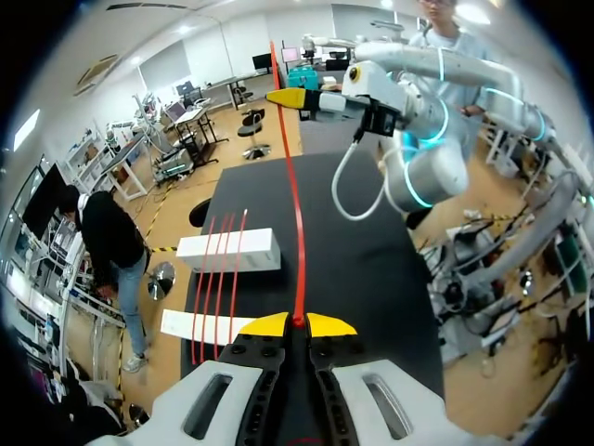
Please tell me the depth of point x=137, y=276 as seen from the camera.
approx. 100.5 cm
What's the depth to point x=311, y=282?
approx. 49.7 cm
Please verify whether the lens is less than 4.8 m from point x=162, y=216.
yes
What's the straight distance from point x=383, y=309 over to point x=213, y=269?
approx. 47.0 cm
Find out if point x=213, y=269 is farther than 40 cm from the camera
yes
